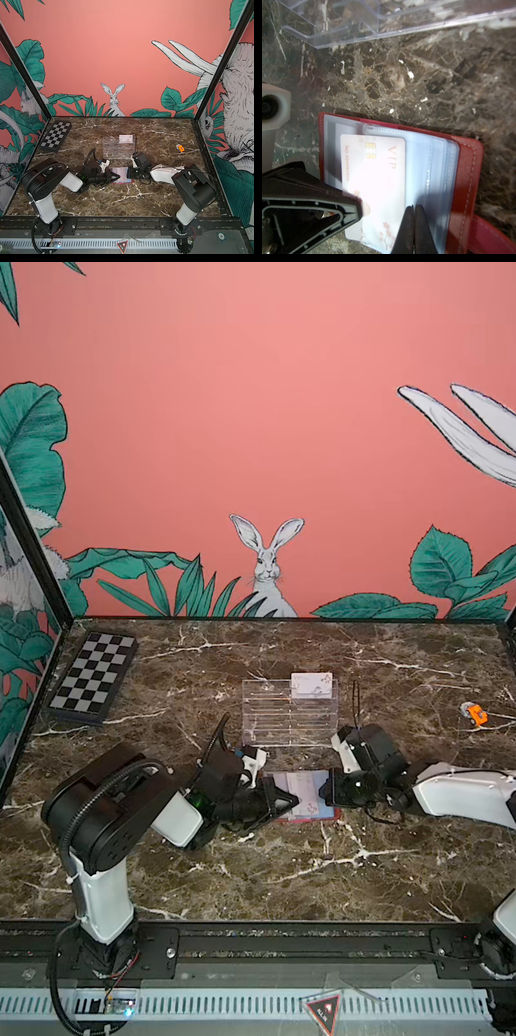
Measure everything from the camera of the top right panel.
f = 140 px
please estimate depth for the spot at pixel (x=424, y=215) approx. 78 mm
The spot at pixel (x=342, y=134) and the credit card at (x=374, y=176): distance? approx. 44 mm
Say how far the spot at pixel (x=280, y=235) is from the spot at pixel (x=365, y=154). approx. 86 mm
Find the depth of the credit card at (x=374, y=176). approx. 112 mm
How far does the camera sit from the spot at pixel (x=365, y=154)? approx. 116 mm
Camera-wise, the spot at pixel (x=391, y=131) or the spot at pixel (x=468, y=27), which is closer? the spot at pixel (x=468, y=27)
